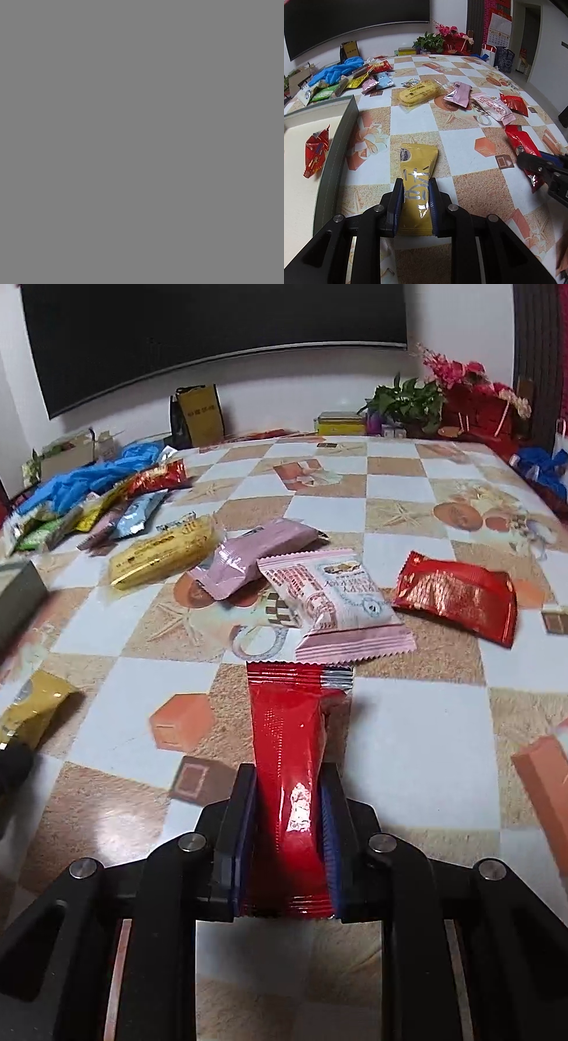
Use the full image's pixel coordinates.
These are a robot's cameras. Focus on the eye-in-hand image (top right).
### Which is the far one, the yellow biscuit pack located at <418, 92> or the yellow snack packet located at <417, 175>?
My answer is the yellow biscuit pack.

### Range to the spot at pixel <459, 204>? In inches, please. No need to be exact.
Its depth is about 4in.

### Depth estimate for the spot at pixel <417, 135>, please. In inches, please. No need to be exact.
Approximately 7in.

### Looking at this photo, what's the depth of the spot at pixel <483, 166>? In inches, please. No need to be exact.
Around 6in.

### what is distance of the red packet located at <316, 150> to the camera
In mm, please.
I'd say 107mm.

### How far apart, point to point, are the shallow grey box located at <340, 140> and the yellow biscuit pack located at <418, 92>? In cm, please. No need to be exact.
That's roughly 14cm.

